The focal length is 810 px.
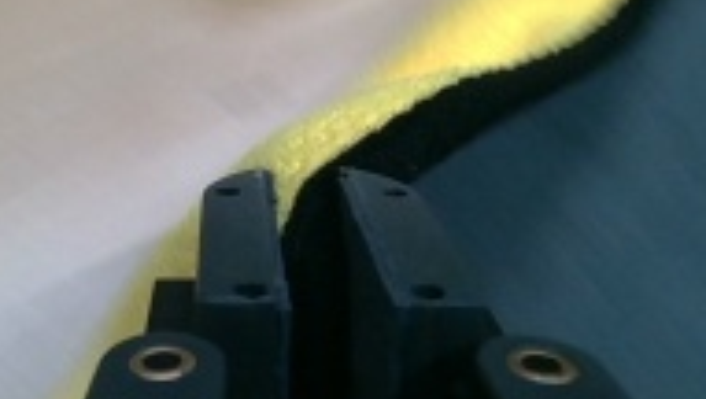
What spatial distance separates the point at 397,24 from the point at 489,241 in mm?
80

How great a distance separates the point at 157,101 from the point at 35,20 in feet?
0.146

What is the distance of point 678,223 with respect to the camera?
231mm

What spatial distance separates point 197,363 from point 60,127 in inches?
5.87

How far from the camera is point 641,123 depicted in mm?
248

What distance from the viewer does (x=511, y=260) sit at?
0.210 meters

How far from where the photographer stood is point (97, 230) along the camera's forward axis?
189 millimetres

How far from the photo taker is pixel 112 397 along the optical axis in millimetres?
65

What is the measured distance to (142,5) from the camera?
0.757ft

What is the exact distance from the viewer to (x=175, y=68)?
0.727 feet

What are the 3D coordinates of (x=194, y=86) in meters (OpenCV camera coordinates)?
(-0.045, -0.031, 0.220)

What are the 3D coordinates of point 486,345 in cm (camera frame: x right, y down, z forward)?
(1.2, 1.3, 7.6)

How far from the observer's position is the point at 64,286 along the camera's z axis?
180 mm

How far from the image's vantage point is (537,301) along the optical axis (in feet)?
0.673

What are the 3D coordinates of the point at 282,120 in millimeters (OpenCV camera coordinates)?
(-20, -22, 222)

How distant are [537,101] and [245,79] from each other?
0.275ft
